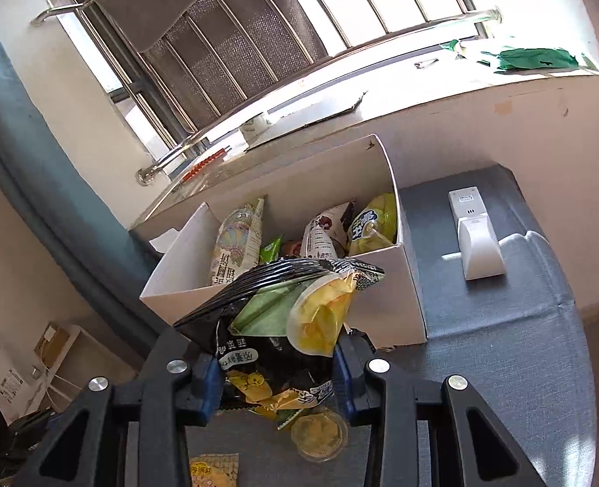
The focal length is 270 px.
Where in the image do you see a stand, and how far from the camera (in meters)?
[476, 236], 0.232 meters

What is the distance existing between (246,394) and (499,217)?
1.063ft

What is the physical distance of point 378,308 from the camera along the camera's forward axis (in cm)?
18.7

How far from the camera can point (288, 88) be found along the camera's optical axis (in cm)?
76.6

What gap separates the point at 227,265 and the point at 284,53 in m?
0.701

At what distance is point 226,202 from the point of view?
40.9cm

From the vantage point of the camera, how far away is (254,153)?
530 mm

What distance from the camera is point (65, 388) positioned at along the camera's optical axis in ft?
1.950

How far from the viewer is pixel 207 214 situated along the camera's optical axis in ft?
1.373

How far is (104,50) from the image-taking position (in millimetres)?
648

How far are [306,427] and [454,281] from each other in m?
0.195

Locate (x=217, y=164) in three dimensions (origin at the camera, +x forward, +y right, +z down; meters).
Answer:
(0.645, -0.204, -0.200)

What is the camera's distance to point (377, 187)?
334 mm

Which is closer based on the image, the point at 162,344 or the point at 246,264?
the point at 246,264

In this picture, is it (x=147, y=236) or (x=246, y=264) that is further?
(x=147, y=236)

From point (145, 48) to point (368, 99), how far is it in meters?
0.806

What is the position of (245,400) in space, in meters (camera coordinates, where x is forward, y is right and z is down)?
(0.098, -0.022, 0.066)

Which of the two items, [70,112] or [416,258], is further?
[70,112]
